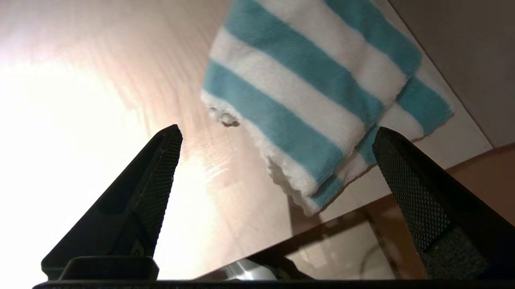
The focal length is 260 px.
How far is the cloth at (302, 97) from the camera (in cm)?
22.5
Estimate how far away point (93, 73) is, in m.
0.33
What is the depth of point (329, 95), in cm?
20.9
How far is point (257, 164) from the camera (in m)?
0.27
